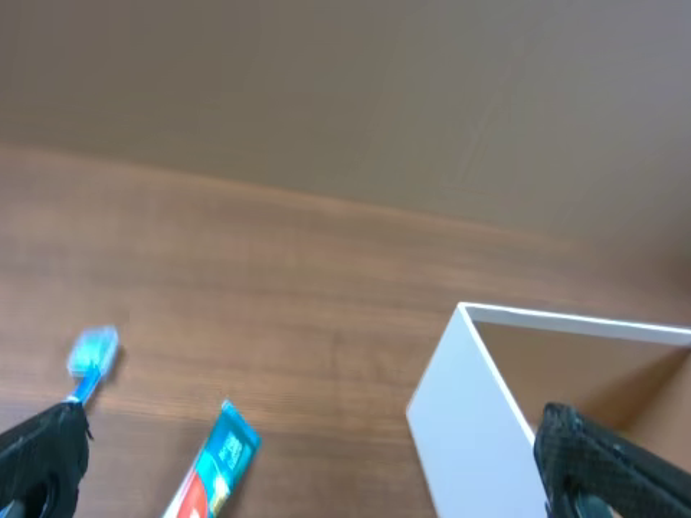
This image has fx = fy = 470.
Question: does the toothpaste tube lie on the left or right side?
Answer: left

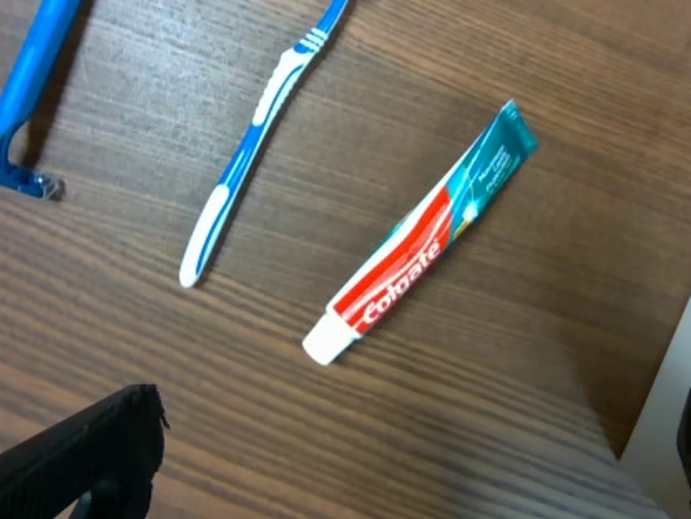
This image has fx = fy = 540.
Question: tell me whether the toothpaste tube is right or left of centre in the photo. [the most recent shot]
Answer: right

